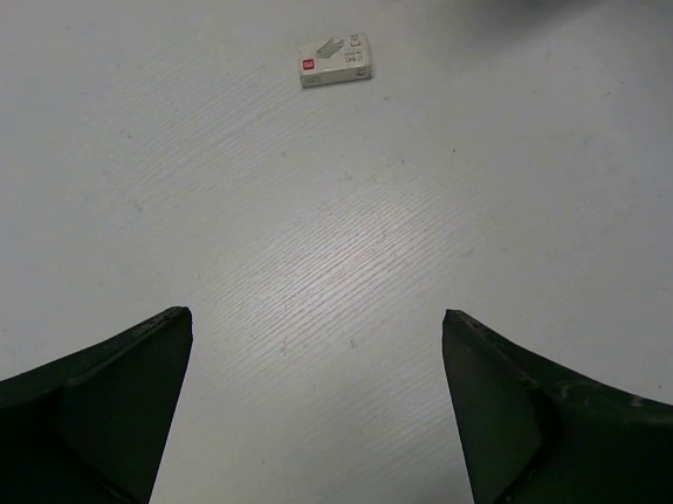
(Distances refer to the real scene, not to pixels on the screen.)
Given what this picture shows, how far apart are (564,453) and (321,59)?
0.34m

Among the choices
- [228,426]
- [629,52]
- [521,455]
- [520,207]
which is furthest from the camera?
[629,52]

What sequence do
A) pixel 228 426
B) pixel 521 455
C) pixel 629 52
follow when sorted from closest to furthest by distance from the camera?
pixel 521 455 → pixel 228 426 → pixel 629 52

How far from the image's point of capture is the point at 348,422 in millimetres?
302

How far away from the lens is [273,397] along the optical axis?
1.015ft

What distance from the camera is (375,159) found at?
1.138 ft

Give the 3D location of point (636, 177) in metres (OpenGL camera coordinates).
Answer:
(0.214, 0.053, -0.329)

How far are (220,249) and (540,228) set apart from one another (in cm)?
23.0

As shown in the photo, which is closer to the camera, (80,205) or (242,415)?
(242,415)

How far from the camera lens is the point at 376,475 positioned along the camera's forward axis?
0.961 ft

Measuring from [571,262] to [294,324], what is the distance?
0.20 meters

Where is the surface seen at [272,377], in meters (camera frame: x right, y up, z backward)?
(-0.044, -0.086, -0.313)

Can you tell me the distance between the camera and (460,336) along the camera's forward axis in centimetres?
12.6

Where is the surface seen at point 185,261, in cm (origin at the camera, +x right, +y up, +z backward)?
(-11.1, -0.7, -33.7)

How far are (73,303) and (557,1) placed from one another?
441 millimetres

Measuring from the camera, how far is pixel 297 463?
29.8 centimetres

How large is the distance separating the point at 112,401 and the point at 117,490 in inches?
0.81

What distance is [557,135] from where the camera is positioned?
34.1 cm

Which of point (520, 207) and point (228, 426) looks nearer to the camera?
point (228, 426)

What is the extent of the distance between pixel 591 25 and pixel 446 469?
0.35 m

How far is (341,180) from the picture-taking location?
1.130ft

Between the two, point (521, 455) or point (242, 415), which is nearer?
point (521, 455)

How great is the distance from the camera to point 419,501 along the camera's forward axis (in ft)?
0.94
